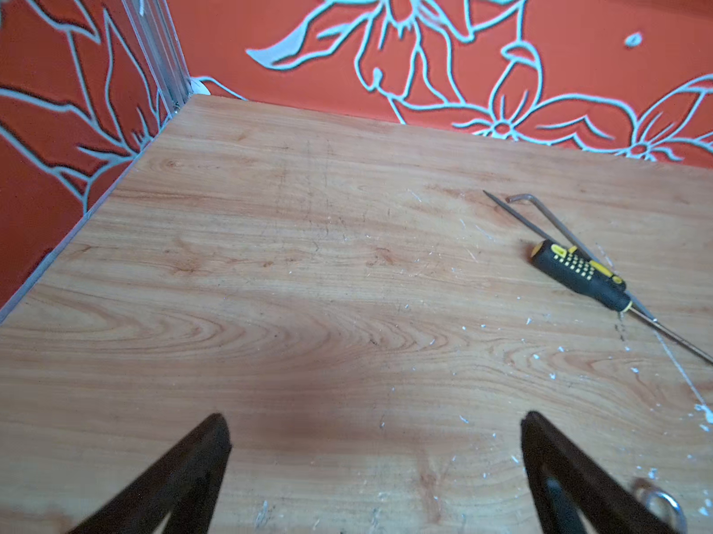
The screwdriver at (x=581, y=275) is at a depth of 276mm.
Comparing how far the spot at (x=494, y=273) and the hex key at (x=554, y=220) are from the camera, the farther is the hex key at (x=554, y=220).
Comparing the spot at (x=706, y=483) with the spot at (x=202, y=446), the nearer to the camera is the spot at (x=202, y=446).
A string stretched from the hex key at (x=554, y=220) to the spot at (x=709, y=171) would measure 354mm.
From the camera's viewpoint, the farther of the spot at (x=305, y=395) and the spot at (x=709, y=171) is the spot at (x=709, y=171).
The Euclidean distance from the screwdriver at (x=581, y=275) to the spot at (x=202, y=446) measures 323mm.
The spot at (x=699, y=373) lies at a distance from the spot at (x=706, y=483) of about 92mm.
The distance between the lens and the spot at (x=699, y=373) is 253mm.
